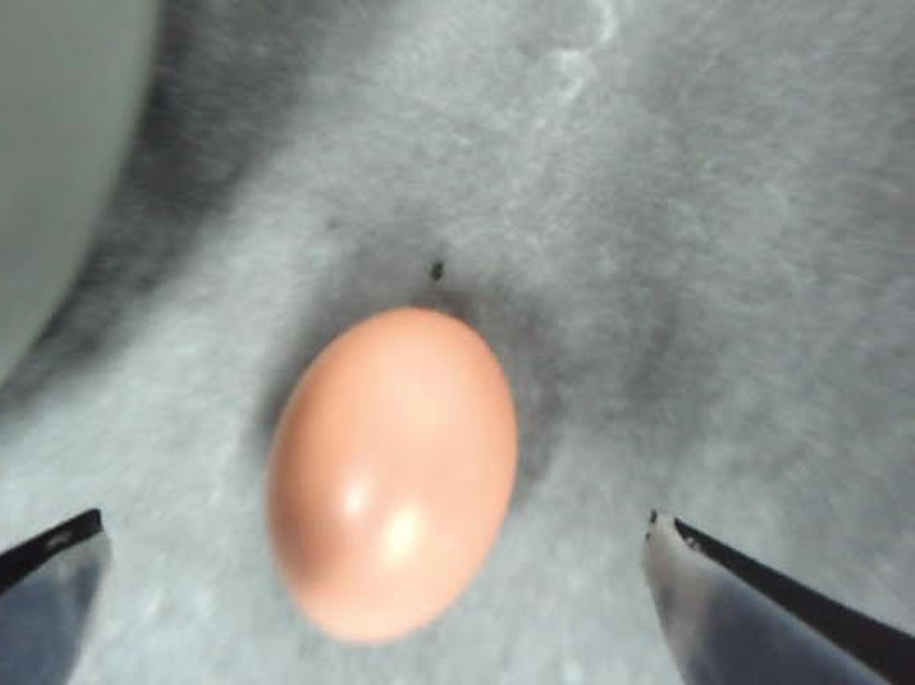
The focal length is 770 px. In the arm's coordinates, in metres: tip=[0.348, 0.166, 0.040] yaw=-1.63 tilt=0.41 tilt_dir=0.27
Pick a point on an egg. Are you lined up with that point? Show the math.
Egg: at (394, 475)
Spot straight below the gripper: (379, 530)
Offset right in the picture ≈ 0.002 m
Offset up in the picture ≈ 0.010 m
Picture right, in the arm's axes = (cos(yaw), sin(yaw)) = (cos(-1.63), sin(-1.63)) = (-0.059, -0.998)
Picture up, in the arm's axes = (-sin(yaw), cos(yaw)) = (0.998, -0.059)
Move = offset right × picture right + offset up × picture up = 0.002 × (-0.059, -0.998) + 0.010 × (0.998, -0.059) = (0.010, -0.003) m
Goal = tip + move = (0.348, 0.166) + (0.010, -0.003) = (0.358, 0.163) m
Distance to move = √(0.010² + (-0.003)²) = 0.010 m
Lined up (within 0.02 m)? 0.010 < 0.02, so yes
